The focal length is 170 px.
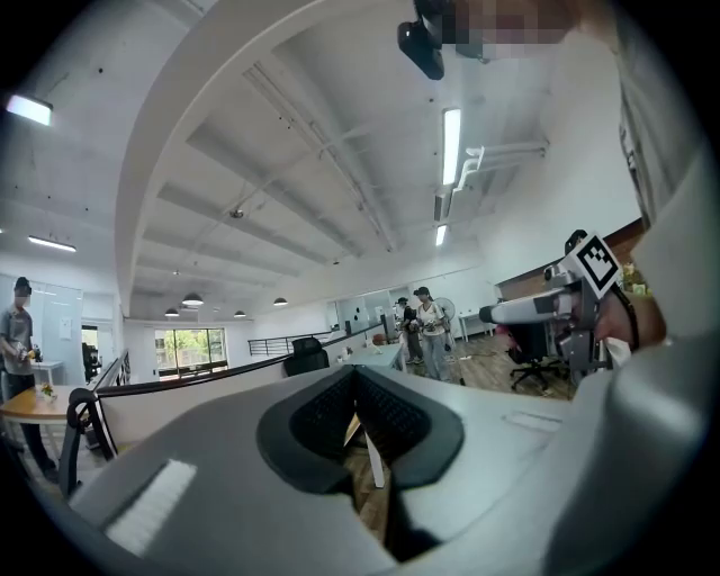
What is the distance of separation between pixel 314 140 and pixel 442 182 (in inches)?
73.34

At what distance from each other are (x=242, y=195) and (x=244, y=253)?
2603 millimetres

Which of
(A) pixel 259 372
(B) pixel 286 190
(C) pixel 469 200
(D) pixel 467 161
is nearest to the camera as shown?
(A) pixel 259 372

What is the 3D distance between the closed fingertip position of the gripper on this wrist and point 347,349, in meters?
2.235

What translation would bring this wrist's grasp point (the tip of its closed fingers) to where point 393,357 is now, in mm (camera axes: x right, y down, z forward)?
(426, 800, 1802)

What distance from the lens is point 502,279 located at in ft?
13.750

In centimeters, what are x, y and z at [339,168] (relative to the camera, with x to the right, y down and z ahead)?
(-25.3, -169.3, 213.8)

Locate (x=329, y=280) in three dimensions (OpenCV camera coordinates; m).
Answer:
(-1.072, -0.205, 6.460)

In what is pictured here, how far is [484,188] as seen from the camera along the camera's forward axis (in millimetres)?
2658

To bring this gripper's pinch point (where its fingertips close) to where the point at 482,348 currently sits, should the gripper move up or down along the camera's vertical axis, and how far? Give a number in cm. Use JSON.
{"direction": "down", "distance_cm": 147.5}

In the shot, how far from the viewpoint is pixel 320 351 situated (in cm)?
171.9

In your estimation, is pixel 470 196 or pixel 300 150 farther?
pixel 470 196

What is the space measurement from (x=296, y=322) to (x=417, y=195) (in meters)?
5.831

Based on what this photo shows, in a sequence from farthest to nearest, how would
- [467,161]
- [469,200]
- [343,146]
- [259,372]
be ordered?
1. [469,200]
2. [343,146]
3. [467,161]
4. [259,372]

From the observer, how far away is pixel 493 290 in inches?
188.40

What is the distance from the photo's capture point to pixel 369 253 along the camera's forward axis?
20.641ft

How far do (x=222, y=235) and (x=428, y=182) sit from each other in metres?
4.903

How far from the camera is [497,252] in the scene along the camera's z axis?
4071 mm

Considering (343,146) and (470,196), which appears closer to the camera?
(343,146)

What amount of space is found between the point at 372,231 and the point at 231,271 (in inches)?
201.25

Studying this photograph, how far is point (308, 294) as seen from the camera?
654.2 cm

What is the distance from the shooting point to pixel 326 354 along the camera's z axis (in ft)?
5.822

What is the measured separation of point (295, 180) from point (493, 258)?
5.670m

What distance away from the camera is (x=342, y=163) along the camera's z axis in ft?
7.067

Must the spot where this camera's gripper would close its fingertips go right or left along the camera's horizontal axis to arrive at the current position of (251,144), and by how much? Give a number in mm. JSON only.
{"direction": "left", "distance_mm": 1473}

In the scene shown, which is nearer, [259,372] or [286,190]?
[259,372]

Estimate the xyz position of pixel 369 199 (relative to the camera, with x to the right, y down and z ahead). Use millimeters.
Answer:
(245, -1674, 3065)
